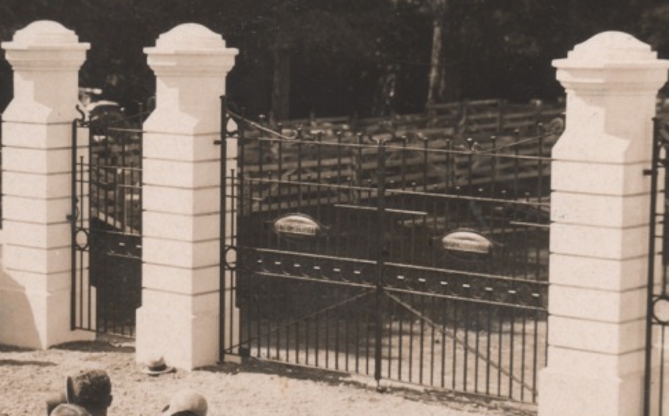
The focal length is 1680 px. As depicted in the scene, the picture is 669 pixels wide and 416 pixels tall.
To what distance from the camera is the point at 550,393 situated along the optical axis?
43.2 ft

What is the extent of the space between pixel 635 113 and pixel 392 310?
29.3 ft

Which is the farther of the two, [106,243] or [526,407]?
[106,243]

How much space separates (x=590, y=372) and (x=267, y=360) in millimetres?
3894

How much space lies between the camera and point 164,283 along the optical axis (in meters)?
15.7

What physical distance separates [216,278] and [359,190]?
6.98 feet

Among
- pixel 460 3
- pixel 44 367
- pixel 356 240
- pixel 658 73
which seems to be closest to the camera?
pixel 658 73

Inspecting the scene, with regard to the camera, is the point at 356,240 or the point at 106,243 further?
the point at 356,240

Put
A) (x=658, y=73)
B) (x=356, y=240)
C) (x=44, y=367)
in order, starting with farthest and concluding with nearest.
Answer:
(x=356, y=240), (x=44, y=367), (x=658, y=73)

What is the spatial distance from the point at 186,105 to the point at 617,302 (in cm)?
469

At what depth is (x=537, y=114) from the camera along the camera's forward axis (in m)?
34.8

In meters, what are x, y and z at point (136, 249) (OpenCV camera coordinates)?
(-2.10, 0.44, 17.80)

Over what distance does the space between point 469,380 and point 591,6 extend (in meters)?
19.8

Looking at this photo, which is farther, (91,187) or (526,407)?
(91,187)

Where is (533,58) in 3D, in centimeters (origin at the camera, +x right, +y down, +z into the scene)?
(413, -310, 3551)

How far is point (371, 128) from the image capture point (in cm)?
3217

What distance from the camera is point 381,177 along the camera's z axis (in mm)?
14049

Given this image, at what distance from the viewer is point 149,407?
47.3 feet

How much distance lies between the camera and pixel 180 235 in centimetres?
1553

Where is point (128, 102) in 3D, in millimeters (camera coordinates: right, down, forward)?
(-3614, -1857, 29509)

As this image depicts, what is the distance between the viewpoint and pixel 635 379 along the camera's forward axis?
42.7 feet

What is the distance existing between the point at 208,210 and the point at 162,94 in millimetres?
1153

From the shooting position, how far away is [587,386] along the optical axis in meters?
12.9
